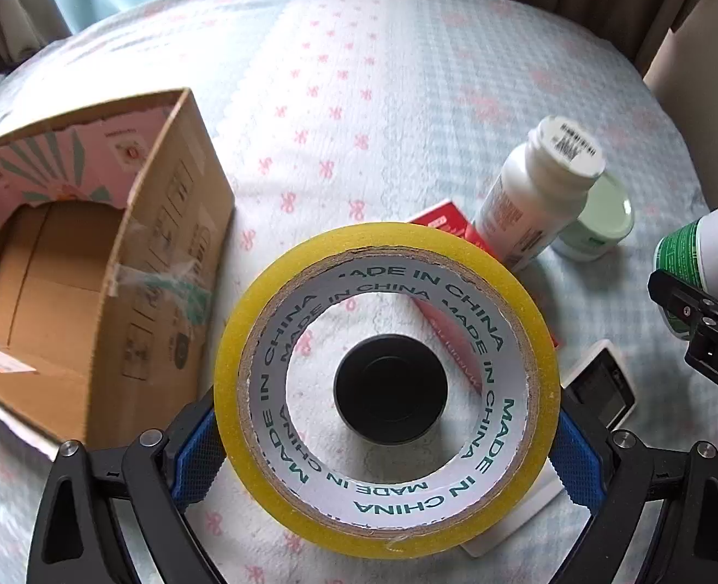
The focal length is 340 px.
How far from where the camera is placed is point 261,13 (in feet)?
1.11

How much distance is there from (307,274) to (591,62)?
1.780ft

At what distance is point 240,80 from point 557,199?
31.0cm

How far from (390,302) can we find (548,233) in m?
0.10

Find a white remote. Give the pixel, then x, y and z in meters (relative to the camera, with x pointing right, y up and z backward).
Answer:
[605,386], at (0.162, -0.065, -0.175)

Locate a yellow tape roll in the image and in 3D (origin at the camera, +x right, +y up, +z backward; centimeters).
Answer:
(520, 301), at (4.2, -0.3, -8.2)

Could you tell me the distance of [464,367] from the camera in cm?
18.2

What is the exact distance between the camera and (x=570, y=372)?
0.18m

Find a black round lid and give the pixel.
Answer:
(392, 389)

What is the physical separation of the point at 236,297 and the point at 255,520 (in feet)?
0.44

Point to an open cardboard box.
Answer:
(89, 279)

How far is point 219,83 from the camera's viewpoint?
27.9 centimetres

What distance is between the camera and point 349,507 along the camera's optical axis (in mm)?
81

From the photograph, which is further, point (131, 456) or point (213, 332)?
point (213, 332)

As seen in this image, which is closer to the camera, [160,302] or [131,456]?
[131,456]

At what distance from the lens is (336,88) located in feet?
0.89

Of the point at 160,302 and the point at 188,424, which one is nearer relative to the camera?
the point at 188,424

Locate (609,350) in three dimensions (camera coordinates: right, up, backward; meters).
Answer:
(0.173, -0.042, -0.186)

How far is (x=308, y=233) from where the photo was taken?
0.22 meters

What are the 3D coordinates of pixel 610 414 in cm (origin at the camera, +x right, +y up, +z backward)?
(16.4, -8.3, -16.7)

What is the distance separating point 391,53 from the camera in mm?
297
